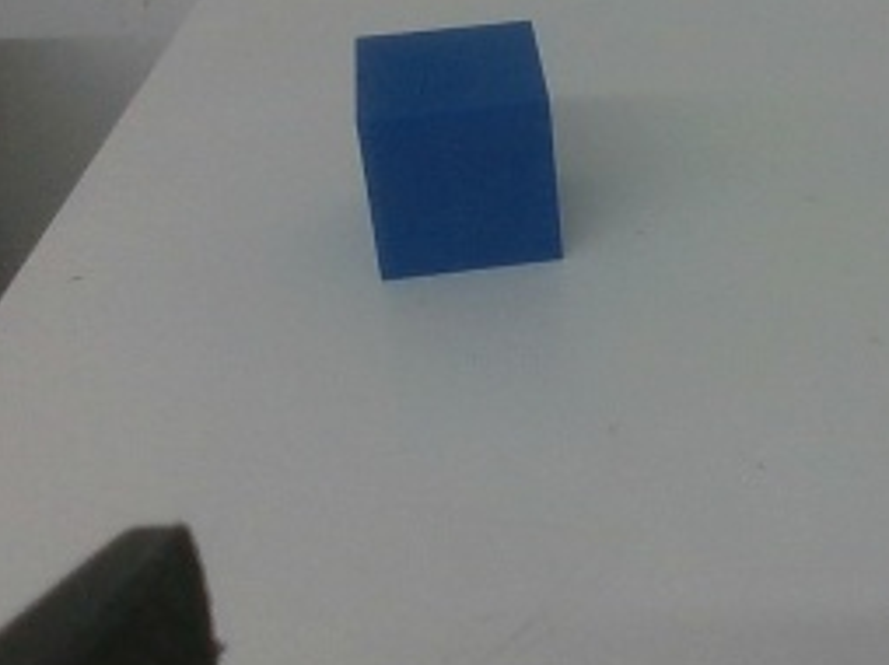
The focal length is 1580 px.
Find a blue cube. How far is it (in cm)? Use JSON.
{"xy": [456, 110], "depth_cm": 42.1}
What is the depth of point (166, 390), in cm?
41.2
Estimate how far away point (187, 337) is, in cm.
43.2
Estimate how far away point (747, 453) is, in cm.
38.0
